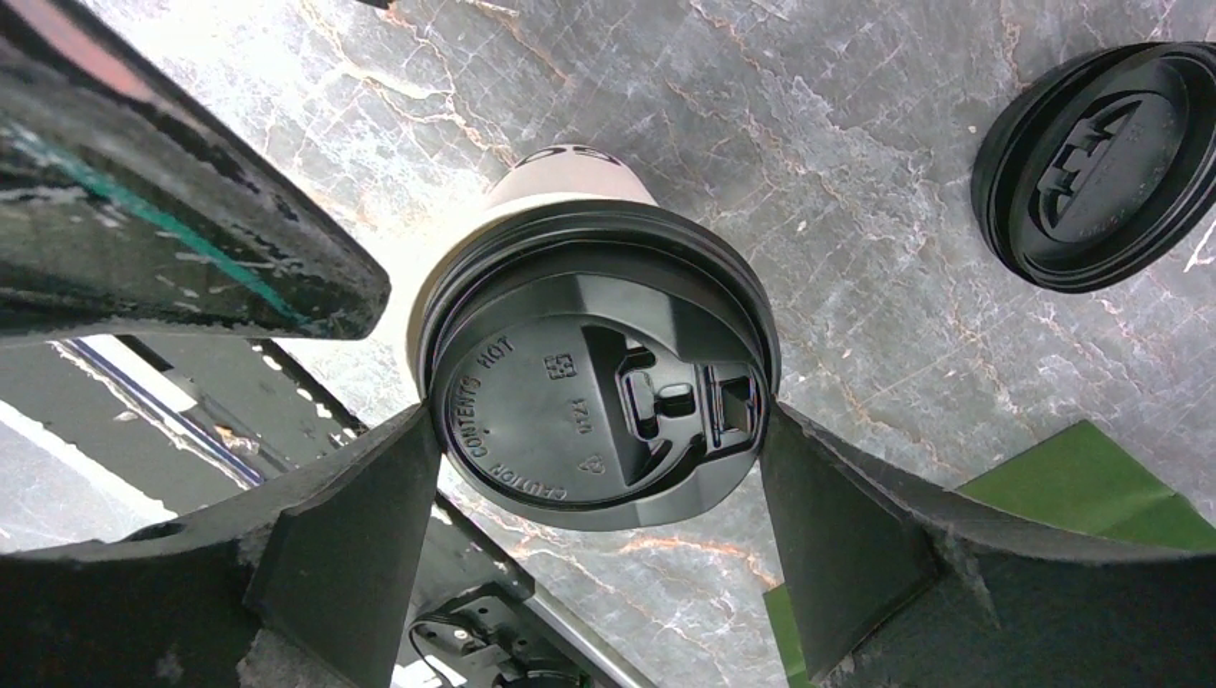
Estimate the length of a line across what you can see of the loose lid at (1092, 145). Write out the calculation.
Physical span: about 9.3 cm
Edge pixels: (1092, 52), (1092, 290)
Span in pixels = 290 - 52 = 238 px
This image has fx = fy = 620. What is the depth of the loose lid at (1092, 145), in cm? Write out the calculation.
Distance = focal length * physical span / span in pixels = 620 * 9.3 / 238 = 24.2 cm
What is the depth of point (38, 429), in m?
0.294
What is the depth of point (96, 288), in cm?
6.8
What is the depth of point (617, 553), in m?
0.365
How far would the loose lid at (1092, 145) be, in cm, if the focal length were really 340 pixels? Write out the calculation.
Distance = focal length * physical span / span in pixels = 340 * 9.3 / 238 = 13.3 cm
